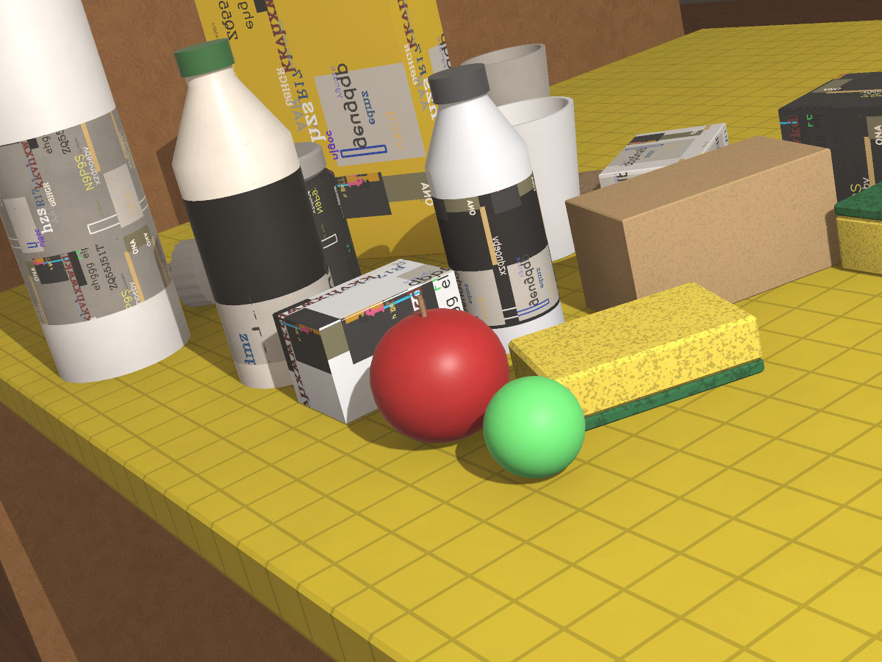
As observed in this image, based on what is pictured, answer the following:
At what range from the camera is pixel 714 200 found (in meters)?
0.633

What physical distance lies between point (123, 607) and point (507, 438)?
0.827 metres

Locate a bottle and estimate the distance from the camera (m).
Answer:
[245,210], 0.661 m

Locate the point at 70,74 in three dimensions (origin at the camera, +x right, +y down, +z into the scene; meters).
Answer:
(-0.218, -0.150, 0.731)

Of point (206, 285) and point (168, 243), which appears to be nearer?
point (206, 285)

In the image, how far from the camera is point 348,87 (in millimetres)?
842

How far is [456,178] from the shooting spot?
63.2cm

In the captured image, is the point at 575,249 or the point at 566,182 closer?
the point at 575,249

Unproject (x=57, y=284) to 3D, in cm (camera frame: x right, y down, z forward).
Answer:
(-23.4, -2.9, 76.0)

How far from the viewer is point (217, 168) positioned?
0.653m

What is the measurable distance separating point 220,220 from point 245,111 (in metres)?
0.059

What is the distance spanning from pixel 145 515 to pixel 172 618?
0.379ft

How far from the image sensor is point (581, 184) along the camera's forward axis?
36.64 inches

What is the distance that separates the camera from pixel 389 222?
872 millimetres

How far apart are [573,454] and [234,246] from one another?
247mm

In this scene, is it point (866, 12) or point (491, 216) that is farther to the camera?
point (866, 12)

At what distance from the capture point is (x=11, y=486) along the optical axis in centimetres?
114.1

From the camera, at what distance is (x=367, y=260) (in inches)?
35.17
